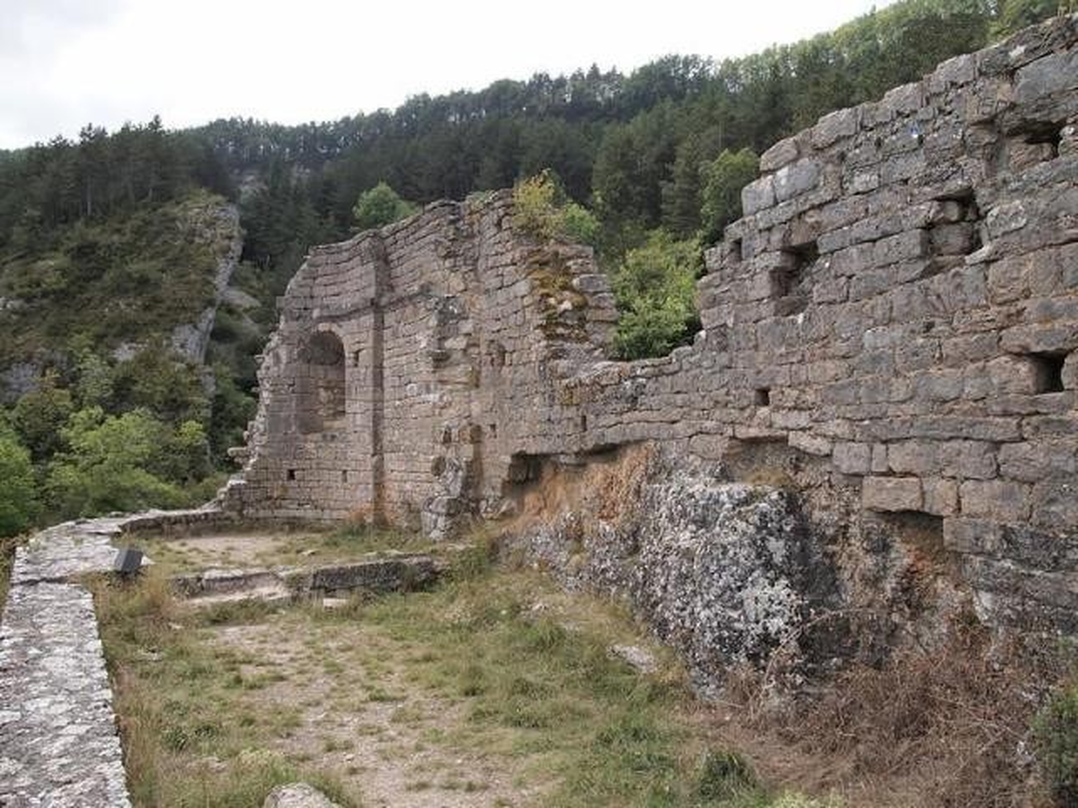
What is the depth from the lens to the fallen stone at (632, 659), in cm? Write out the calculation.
Edge pixels: (616, 644), (656, 671)
Physical size across the line of sight ≈ 37.9 cm
Apparent size = √((656 - 616)² + (671 - 644)²) = 48 px
Focal length ≈ 860 px
Distance = focal length · physical size / apparent size = 860 · 37.9 / 48 = 679.0 cm
